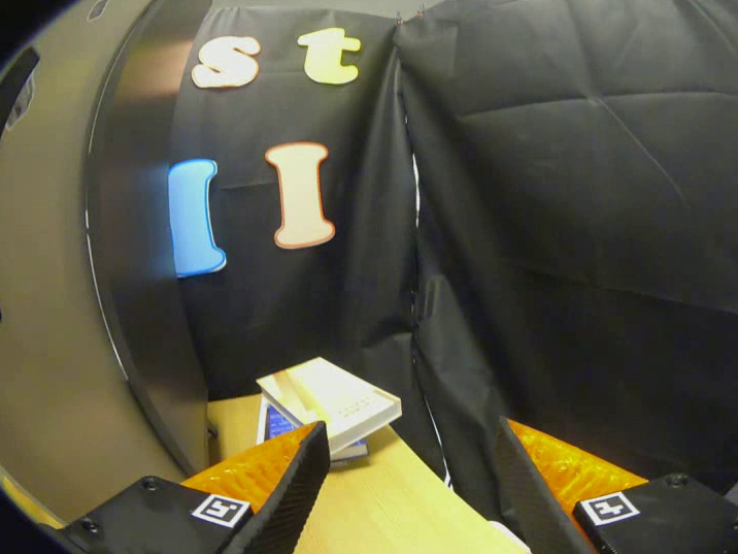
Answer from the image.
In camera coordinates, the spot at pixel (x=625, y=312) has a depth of 39.8 cm.
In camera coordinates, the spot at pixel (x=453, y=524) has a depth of 33.7 cm.
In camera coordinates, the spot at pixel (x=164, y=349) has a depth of 38.1 cm.
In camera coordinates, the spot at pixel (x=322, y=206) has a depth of 82.0 cm.
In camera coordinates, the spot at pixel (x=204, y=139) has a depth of 64.3 cm.
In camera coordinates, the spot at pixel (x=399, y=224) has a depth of 85.3 cm.
